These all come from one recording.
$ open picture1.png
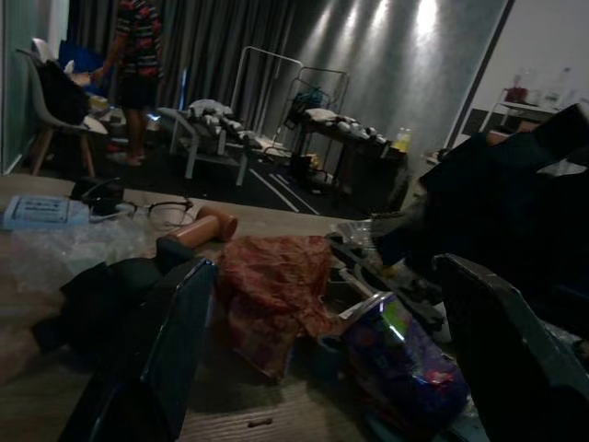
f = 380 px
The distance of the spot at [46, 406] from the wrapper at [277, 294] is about 7 inches.
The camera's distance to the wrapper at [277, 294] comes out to 13 inches.
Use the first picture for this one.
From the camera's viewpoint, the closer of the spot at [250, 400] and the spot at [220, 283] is the spot at [250, 400].
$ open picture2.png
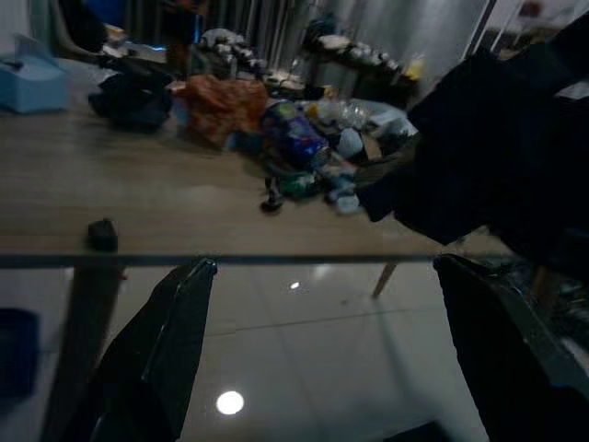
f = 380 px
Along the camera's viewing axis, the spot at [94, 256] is 11 inches out.
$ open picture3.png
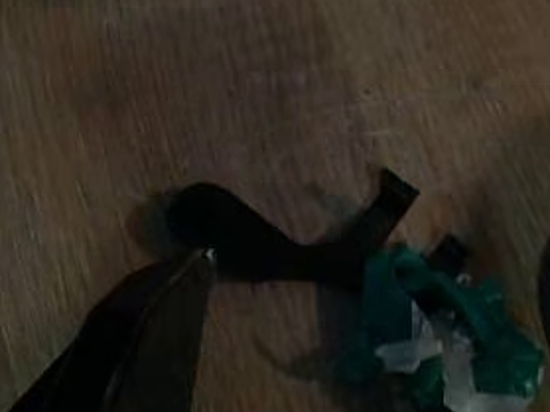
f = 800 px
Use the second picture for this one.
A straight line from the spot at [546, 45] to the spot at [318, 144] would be 15 inches long.
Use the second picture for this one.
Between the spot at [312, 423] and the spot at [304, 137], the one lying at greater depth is the spot at [312, 423].
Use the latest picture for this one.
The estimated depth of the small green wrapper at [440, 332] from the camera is 7 inches.
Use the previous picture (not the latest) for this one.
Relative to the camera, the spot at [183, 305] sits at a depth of 3 inches.
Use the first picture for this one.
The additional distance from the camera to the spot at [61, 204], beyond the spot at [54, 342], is 7 inches.
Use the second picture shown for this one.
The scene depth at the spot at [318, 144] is 20 inches.
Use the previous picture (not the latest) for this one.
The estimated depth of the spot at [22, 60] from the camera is 19 inches.
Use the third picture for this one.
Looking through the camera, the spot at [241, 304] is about 7 inches away.
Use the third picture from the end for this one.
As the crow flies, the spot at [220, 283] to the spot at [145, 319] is 10 inches.
